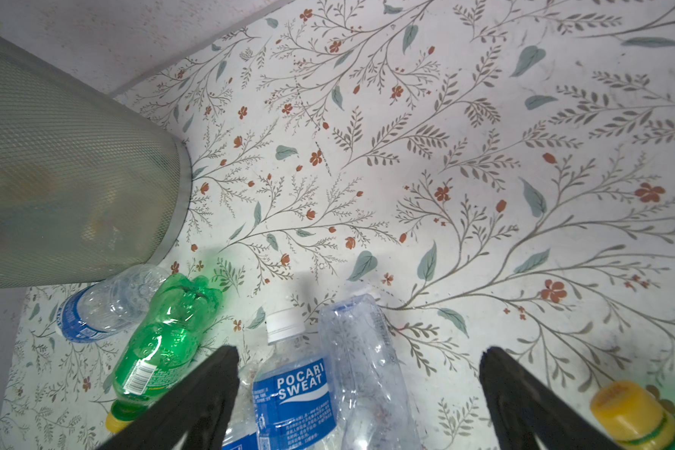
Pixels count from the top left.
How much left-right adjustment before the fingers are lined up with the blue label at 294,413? left: 4.8 centimetres
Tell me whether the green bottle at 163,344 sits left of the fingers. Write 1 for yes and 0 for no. 1
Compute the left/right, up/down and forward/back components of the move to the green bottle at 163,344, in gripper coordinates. left: 20.3 centimetres; down: 13.5 centimetres; forward: 11.3 centimetres
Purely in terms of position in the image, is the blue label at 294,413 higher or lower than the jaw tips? lower
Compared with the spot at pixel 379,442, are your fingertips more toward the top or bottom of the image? top
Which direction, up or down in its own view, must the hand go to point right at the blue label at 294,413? down
